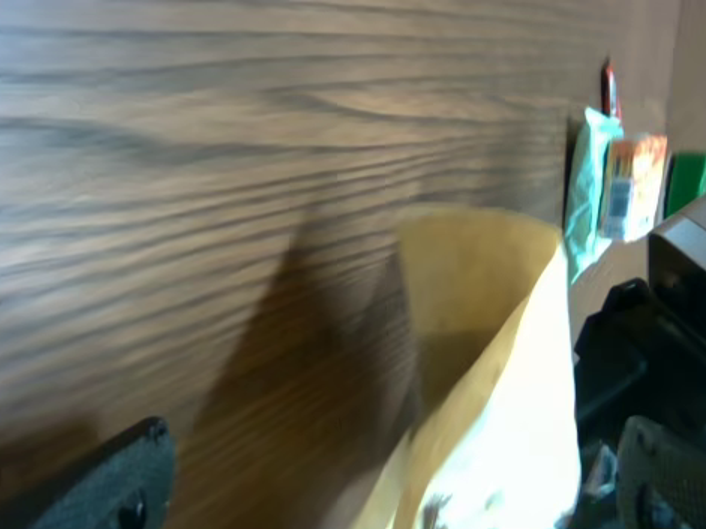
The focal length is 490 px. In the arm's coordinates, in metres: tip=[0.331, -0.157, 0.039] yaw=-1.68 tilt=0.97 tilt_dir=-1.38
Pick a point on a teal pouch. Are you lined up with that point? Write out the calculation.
Teal pouch: pixel (586, 245)
Where the gripper would land if it went straight down: (213, 374)
Offset right in the image ≈ 0.316 m
Offset up in the image ≈ -0.004 m
Image right, in the arm's axes = (cos(yaw), sin(yaw)) = (cos(-1.68), sin(-1.68)) = (-0.109, -0.994)
Image up, in the arm's axes = (-sin(yaw), cos(yaw)) = (0.994, -0.109)
Move = offset right * image right + offset up * image up = 0.316 * (-0.109, -0.994) + (-0.004) * (0.994, -0.109) = (-0.038, -0.314) m
New position = tip + move = (0.331, -0.157) + (-0.038, -0.314) = (0.293, -0.471) m
Length of the move = sqrt((-0.038)^2 + (-0.314)^2) = 0.316 m
Lined up (within 0.02 m)? 0.316 >= 0.02, so no
